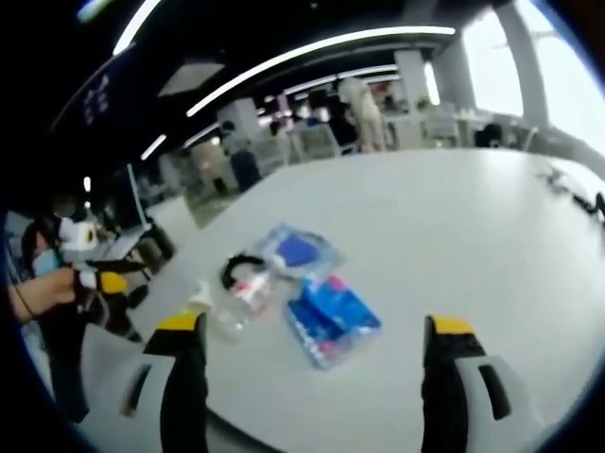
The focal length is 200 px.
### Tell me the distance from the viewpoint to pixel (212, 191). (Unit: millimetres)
4742 millimetres

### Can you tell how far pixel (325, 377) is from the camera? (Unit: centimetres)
20.4 centimetres

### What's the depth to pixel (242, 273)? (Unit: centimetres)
43.2 centimetres

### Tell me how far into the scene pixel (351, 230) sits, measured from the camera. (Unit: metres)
0.461 metres

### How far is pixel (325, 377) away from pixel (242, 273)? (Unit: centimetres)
30.1 centimetres

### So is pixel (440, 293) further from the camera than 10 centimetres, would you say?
Yes

